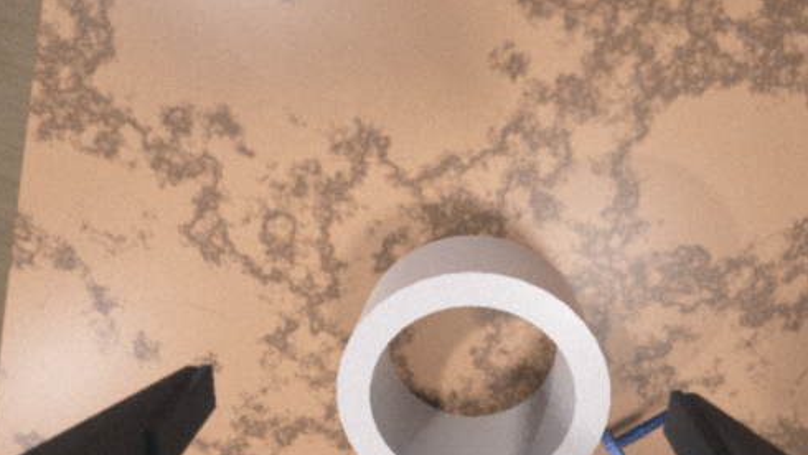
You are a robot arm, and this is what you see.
**Question:** Is the roll of tape seen at (460, 444) left or right of the gripper, and by how much? Report lengths in centimetres. Positive means right.
**Answer:** 0.6

**Question:** From the wrist camera, does the bolt seen at (630, 436) show up left or right of the gripper?
**Answer:** right

**Question:** what depth is the roll of tape seen at (460, 444) at
Report lengths in centimetres.
**Answer:** 24.7

**Question:** Sideways move to line up with the spot at (561, 241), please. Report lengths in centimetres. Use signs: + is right.
**Answer:** 4.7

**Question:** What is the up/down distance the TCP must travel in the tool frame to align with the roll of tape seen at (460, 444)? Report lengths in centimetres. Count up as positive.
**Answer:** -9.4

